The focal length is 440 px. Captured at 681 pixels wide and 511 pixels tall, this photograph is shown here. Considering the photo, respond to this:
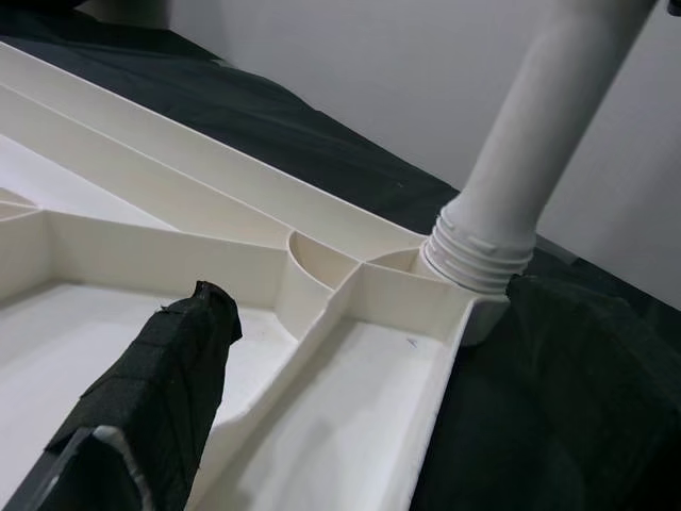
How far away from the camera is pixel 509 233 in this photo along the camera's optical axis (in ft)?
0.70

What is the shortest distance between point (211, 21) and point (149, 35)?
0.381 ft

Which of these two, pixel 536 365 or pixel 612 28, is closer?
pixel 536 365

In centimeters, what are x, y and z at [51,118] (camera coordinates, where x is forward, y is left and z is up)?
(28.9, 19.4, 9.2)

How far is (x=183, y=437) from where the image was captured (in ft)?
0.24

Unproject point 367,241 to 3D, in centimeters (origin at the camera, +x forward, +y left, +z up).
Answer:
(27.0, -1.6, 0.9)

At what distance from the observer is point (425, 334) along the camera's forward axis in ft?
0.74

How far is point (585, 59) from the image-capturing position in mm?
180

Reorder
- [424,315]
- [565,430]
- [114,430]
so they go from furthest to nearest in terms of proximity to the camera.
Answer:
[424,315]
[565,430]
[114,430]

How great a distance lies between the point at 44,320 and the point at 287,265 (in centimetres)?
10.2

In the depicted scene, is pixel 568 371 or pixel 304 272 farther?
pixel 304 272

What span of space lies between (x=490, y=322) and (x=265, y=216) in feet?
0.44

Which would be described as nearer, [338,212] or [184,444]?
[184,444]

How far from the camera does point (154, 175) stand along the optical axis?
0.26 metres

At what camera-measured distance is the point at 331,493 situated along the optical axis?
139 mm

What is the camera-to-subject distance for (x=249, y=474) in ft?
0.45

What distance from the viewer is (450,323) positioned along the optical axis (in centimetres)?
22.3

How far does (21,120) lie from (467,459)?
1.133ft

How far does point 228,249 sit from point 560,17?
0.580ft

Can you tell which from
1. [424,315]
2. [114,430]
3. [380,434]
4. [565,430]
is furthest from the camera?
[424,315]

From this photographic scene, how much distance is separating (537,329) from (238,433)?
9.9cm

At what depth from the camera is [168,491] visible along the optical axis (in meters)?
0.07

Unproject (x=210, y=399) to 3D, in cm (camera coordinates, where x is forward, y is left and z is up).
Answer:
(8.5, 2.6, -2.8)
